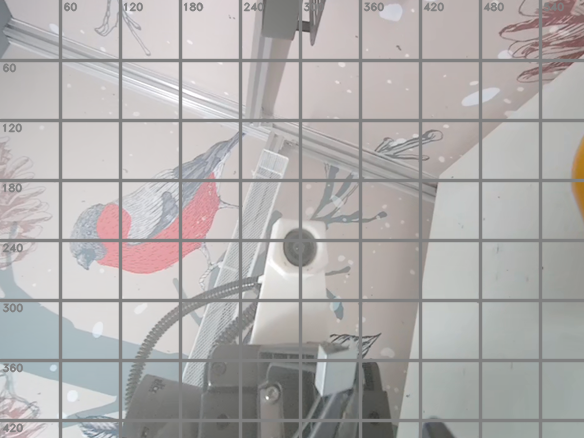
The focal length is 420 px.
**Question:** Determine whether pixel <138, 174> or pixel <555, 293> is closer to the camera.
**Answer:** Pixel <555, 293>.

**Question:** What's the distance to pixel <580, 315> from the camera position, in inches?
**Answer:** 15.8 inches.

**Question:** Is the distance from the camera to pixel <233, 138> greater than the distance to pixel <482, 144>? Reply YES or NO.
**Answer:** YES.

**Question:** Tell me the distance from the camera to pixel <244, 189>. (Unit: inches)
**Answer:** 34.2 inches.

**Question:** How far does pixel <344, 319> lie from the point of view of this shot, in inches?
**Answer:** 32.6 inches.

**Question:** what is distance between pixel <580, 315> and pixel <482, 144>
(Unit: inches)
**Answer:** 15.0 inches.

